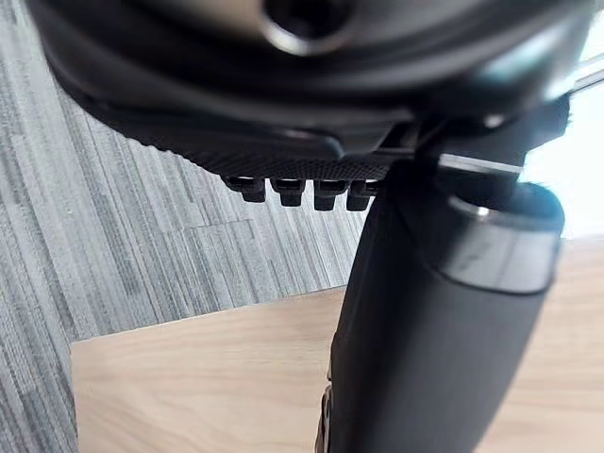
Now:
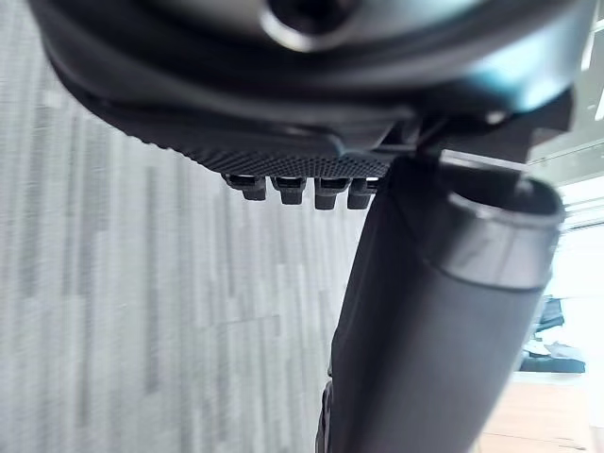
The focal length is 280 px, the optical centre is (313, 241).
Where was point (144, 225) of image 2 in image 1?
[56, 125]
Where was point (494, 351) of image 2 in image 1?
moved
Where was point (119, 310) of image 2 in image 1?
[55, 215]
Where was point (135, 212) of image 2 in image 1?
[41, 112]
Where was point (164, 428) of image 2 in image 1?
[146, 324]
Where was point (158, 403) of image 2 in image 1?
[131, 302]
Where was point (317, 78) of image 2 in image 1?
on the gripper
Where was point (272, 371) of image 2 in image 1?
[249, 269]
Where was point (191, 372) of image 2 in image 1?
[160, 273]
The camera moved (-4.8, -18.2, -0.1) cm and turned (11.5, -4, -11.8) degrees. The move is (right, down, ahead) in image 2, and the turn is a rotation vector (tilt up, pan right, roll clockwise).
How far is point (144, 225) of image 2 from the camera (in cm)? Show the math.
In image 1: (56, 125)
Lens distortion: small
Without the rotation = (56, 125) rotated by (-11.5, 4, 11.8) degrees = (126, 149)
Shift in y = 149 - 225 = -76 px
Pixels from centre = 149 - 241 = -92 px
Depth = (focal length × move down - pixels from centre × move ahead) / shift = (280 × (-18.2) - (-92) × (-0.1)) / (-76) = (-5096 - 9.2) / (-76) = -5105.2 / (-76) = 67.2 cm
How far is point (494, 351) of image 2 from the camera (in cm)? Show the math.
In image 1: it moved, so can't triangulate
Depth ≈ 4.6 cm
